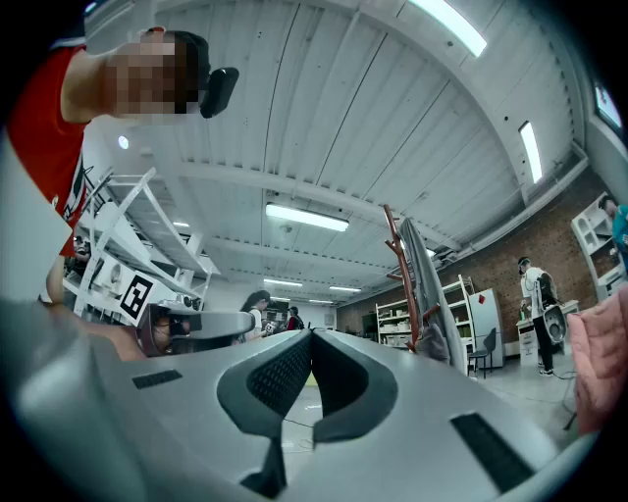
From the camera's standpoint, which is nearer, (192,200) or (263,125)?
(263,125)

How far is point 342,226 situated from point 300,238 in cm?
122.3

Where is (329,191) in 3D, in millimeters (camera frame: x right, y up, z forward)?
(204, 831, 1995)

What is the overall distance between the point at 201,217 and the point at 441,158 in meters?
4.091

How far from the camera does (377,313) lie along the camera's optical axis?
4.548 metres

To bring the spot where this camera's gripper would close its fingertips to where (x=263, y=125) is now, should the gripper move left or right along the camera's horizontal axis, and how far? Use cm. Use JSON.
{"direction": "left", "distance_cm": 55.1}

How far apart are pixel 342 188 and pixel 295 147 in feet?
2.804

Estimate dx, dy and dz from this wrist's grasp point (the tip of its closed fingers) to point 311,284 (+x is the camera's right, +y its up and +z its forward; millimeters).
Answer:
(-95, -1061, 4635)

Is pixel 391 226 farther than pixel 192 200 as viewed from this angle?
No

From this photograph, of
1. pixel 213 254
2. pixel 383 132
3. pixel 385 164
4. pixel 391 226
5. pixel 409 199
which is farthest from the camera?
pixel 213 254

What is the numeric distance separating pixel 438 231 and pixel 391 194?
5.528 feet

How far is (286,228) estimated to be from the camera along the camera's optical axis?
2.270m

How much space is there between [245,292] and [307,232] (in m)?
3.522

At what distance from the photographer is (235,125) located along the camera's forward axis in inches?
49.25

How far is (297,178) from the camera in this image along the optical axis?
186.2 centimetres

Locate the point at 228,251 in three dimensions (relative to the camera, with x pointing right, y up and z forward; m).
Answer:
(-2.341, -0.022, 3.681)

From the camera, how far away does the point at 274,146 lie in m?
1.514

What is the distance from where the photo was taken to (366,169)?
67.08 inches

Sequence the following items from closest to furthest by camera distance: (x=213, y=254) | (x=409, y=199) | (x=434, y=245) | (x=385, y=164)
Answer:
(x=385, y=164) < (x=409, y=199) < (x=434, y=245) < (x=213, y=254)

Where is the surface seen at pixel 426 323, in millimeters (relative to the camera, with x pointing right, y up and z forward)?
(387, -252, 413)

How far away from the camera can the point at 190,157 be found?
1520mm

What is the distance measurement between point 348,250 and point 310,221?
1.695 meters

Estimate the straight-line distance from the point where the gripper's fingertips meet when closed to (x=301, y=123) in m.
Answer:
1.834

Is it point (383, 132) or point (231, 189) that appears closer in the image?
point (383, 132)

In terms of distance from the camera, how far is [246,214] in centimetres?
252.2

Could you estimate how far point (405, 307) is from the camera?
3889 millimetres

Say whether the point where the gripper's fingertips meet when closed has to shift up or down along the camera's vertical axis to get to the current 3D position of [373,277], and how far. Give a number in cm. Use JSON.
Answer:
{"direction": "down", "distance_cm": 82.7}
